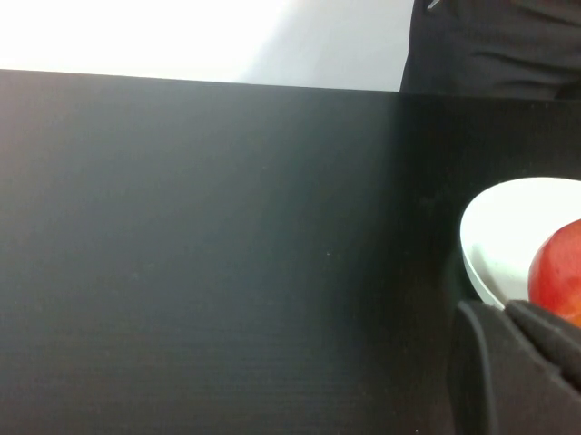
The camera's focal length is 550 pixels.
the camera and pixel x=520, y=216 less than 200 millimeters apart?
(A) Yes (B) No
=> (B)
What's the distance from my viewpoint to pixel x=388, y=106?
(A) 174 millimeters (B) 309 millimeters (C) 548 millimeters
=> (C)
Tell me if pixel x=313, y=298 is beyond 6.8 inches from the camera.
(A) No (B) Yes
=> (B)
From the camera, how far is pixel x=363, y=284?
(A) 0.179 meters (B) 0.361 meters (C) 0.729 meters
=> (B)
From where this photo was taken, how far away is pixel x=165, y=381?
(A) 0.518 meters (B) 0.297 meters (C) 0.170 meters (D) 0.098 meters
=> (B)
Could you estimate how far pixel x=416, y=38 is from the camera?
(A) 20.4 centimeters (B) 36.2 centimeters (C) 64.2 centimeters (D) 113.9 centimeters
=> (C)
